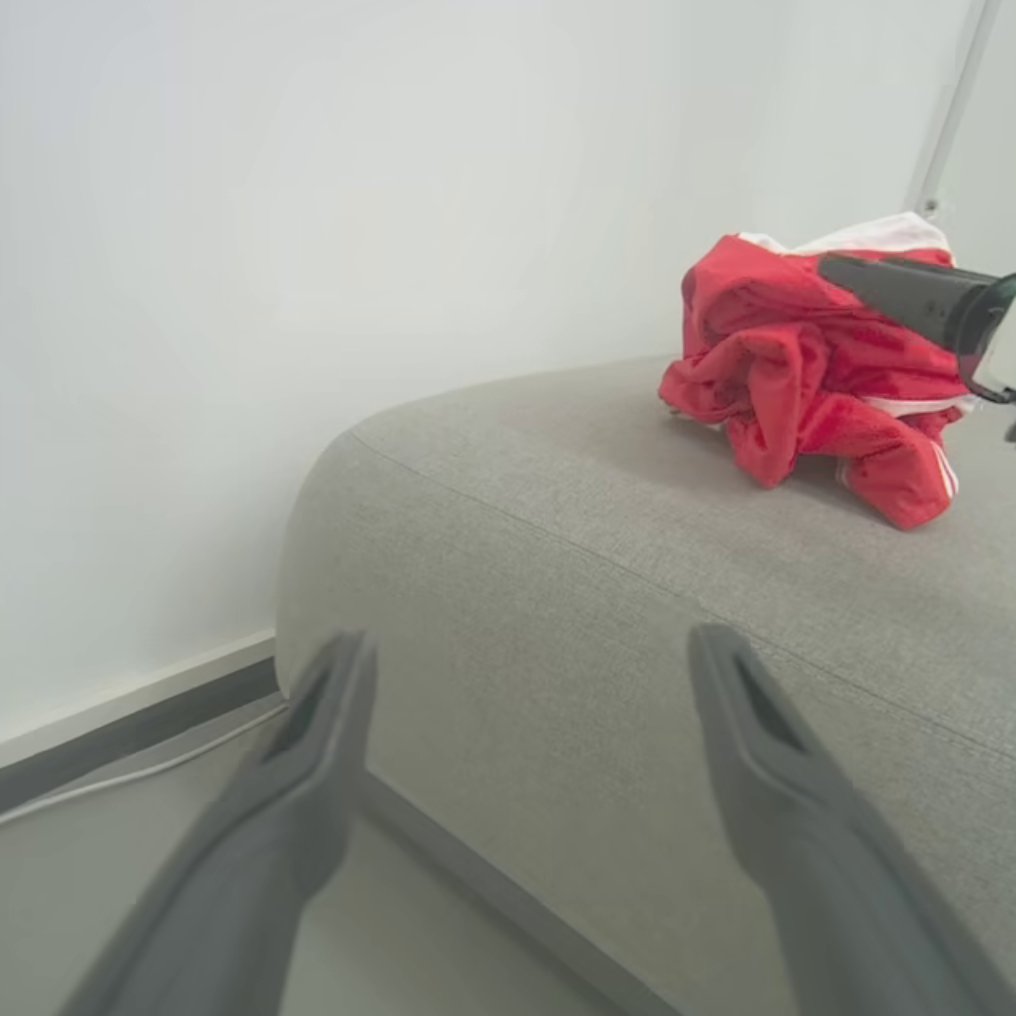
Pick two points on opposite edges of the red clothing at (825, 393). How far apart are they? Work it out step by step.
True size ≈ 19.7 cm
Edge pixels: (688, 274), (949, 500)
Size in pixels = √((949 − 688)² + (500 − 274)²) = 345 px
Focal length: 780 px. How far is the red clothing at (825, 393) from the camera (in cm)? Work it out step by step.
Depth = focal length × true size ÷ size in pixels = 780 × 19.7 ÷ 345 = 44.5 cm
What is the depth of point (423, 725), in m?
0.499
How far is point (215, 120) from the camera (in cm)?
50.7
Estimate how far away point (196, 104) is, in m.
0.493
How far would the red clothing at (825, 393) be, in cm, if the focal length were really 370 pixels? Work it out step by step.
Depth = focal length × true size ÷ size in pixels = 370 × 19.7 ÷ 345 = 21.1 cm
